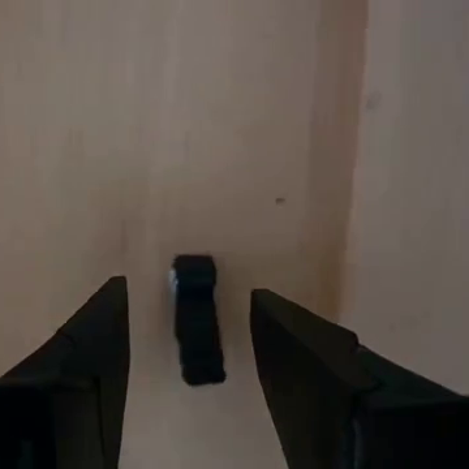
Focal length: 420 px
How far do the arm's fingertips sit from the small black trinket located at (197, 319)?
0.8 centimeters
